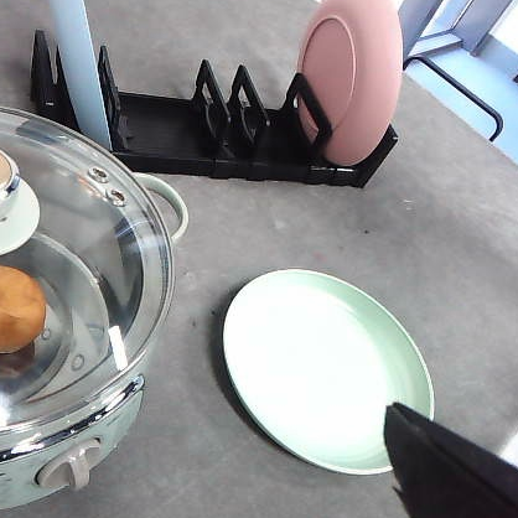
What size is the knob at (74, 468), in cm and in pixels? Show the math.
Actual size ≈ 3.6 cm
Edge pixels: (45, 487), (100, 452)
Size in pixels = √((100 - 45)² + (487 - 452)²) = 65 px
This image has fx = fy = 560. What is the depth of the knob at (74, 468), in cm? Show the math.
Distance = focal length × actual size / size in pixels = 560 × 3.6 / 65 = 31.0 cm
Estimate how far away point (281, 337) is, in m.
0.537
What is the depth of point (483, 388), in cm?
57.3
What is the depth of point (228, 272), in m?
0.572
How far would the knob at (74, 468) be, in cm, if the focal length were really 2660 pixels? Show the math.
Distance = focal length × actual size / size in pixels = 2660 × 3.6 / 65 = 147.3 cm
